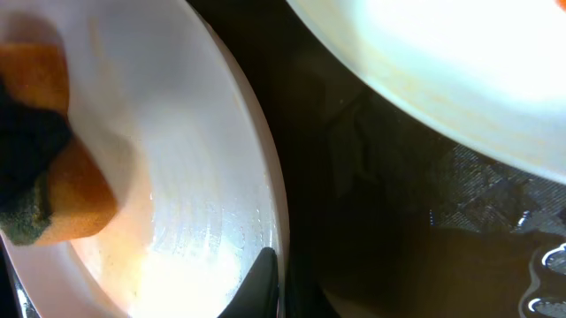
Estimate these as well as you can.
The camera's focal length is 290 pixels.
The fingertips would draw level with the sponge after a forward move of 0.032m.
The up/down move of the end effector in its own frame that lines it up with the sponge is 0.002m up.
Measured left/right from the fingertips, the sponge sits 0.097m to the left.
